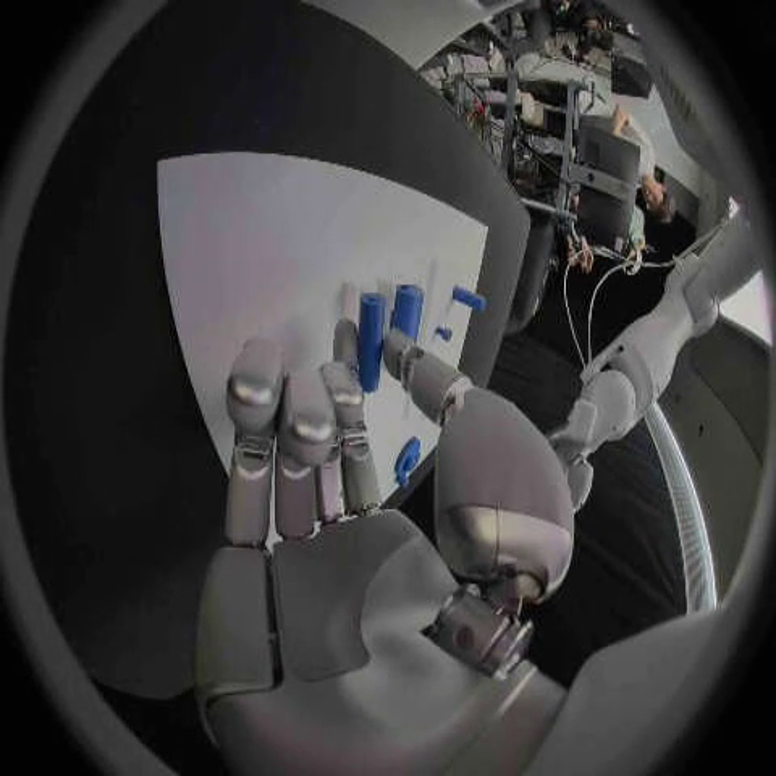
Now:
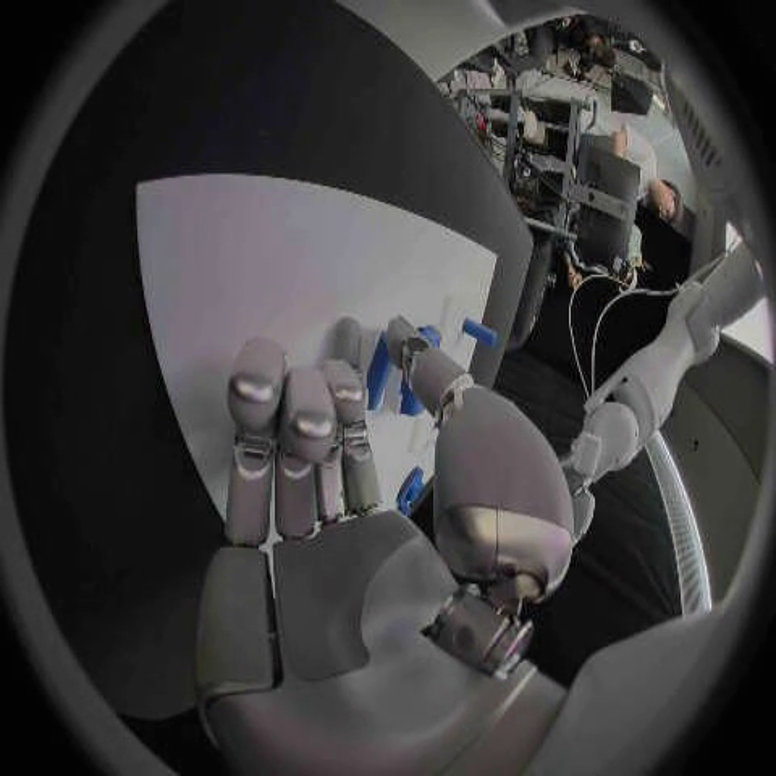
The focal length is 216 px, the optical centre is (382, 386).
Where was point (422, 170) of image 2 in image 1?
[410, 146]
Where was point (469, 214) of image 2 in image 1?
[459, 187]
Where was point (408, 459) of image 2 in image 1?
[405, 427]
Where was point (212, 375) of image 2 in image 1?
[223, 319]
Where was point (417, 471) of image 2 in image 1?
[415, 440]
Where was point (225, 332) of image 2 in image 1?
[236, 281]
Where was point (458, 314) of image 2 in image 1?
[448, 281]
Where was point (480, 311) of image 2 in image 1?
[473, 280]
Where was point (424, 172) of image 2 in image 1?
[411, 147]
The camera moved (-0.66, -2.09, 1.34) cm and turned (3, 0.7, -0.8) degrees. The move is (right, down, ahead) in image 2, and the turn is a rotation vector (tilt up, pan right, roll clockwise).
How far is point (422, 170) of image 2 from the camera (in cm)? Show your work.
Same point in image 1: (410, 146)
Lens distortion: too large to triangulate
Depth by eye ≈ 12.8 cm
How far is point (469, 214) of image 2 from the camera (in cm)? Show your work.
Same point in image 1: (459, 187)
Lens distortion: too large to triangulate
Depth by eye ≈ 19.5 cm
